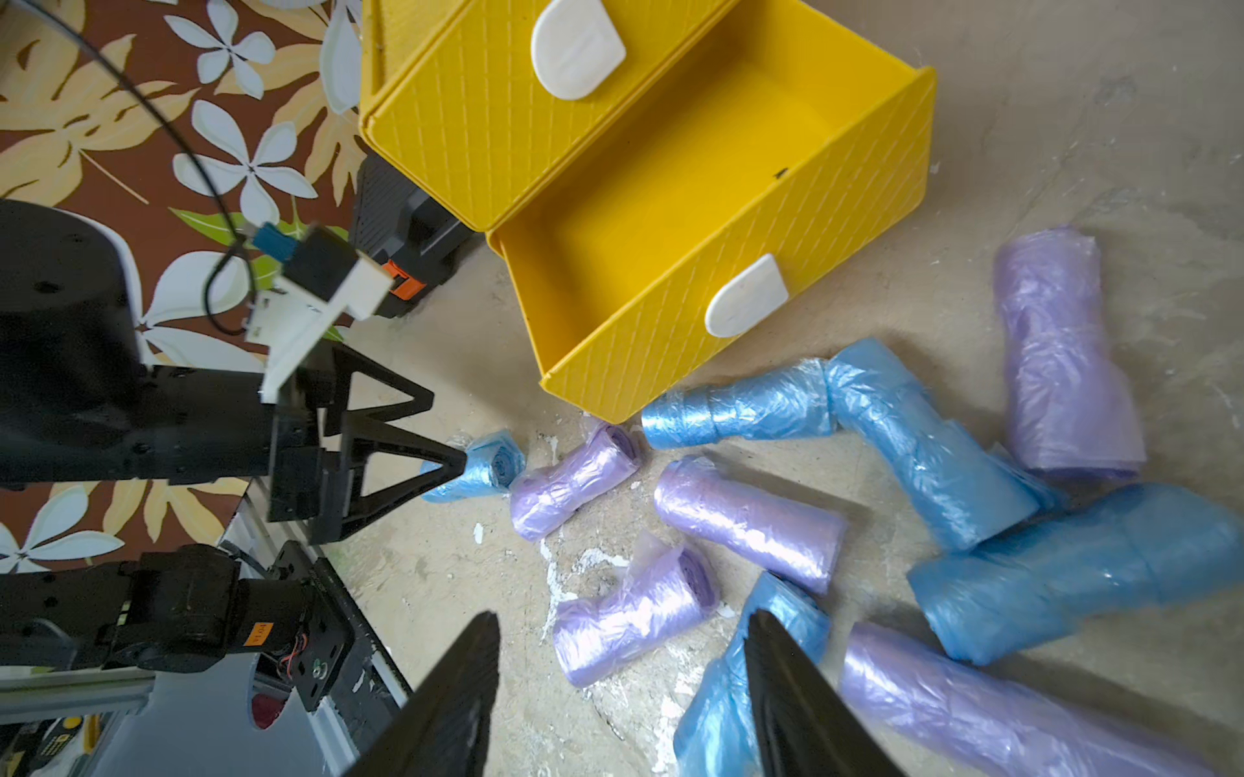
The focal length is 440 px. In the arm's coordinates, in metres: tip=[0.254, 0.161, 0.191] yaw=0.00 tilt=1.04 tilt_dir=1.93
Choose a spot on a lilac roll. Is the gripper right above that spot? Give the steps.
Lilac roll: at (788, 535)
Going straight down, the gripper lands at: (797, 633)
Offset right in the picture ≈ 0.008 m, after correcting for the viewing angle (in raw pixels, the point is left of the landing spot)
Offset up in the picture ≈ 0.042 m
Picture right, in the arm's axes = (cos(yaw), sin(yaw)) = (cos(0.00), sin(0.00)) = (1.000, 0.000)
Picture up, in the arm's axes = (-sin(yaw), cos(yaw)) = (0.000, 1.000)
Move = offset right × picture right + offset up × picture up = 0.008 × (1.000, 0.000) + 0.042 × (0.000, 1.000) = (0.008, 0.042) m
New position = tip + move = (0.254, 0.161) + (0.008, 0.042) = (0.262, 0.203) m
Length of the move = √(0.008² + 0.042²) = 0.043 m
Lined up (within 0.02 m)? 0.043 ≥ 0.02, so no
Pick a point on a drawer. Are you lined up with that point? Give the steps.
Drawer: at (771, 149)
Going straight down, the gripper lands at: (797, 633)
Offset right in the picture ≈ 0.042 m, after correcting for the viewing angle (in raw pixels, the point is left of the landing spot)
Offset up in the picture ≈ 0.234 m
Picture right, in the arm's axes = (cos(yaw), sin(yaw)) = (cos(0.00), sin(0.00)) = (1.000, 0.000)
Picture up, in the arm's axes = (-sin(yaw), cos(yaw)) = (0.000, 1.000)
Move = offset right × picture right + offset up × picture up = 0.042 × (1.000, 0.000) + 0.234 × (0.000, 1.000) = (0.042, 0.234) m
New position = tip + move = (0.254, 0.161) + (0.042, 0.234) = (0.296, 0.395) m
Length of the move = √(0.042² + 0.234²) = 0.238 m
Lined up (within 0.02 m)? 0.238 ≥ 0.02, so no
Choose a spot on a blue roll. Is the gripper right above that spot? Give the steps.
Blue roll: at (1056, 581)
Going straight down, the gripper lands at: (797, 633)
Offset right in the picture ≈ 0.104 m
Offset up in the picture ≈ 0.018 m
Picture right, in the arm's axes = (cos(yaw), sin(yaw)) = (cos(0.00), sin(0.00)) = (1.000, 0.000)
Picture up, in the arm's axes = (-sin(yaw), cos(yaw)) = (0.000, 1.000)
Move = offset right × picture right + offset up × picture up = 0.104 × (1.000, 0.000) + 0.018 × (0.000, 1.000) = (0.104, 0.018) m
New position = tip + move = (0.254, 0.161) + (0.104, 0.018) = (0.358, 0.179) m
Length of the move = √(0.104² + 0.018²) = 0.106 m
Lined up (within 0.02 m)? 0.106 ≥ 0.02, so no
